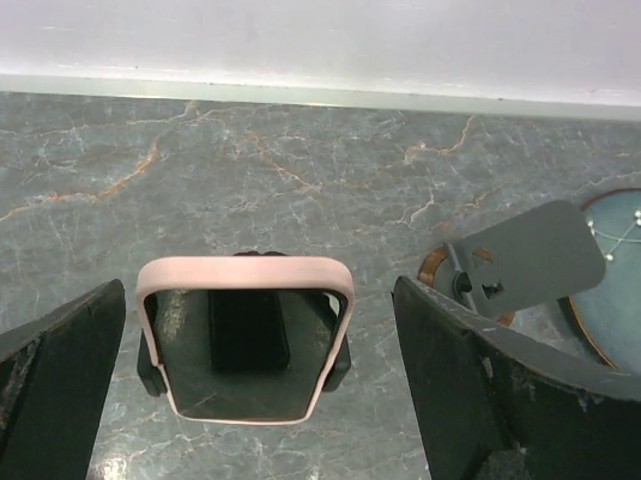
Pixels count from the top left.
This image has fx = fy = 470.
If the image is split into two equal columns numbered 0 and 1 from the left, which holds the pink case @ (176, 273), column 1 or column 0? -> Column 0
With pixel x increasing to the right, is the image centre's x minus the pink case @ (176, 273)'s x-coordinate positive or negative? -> Positive
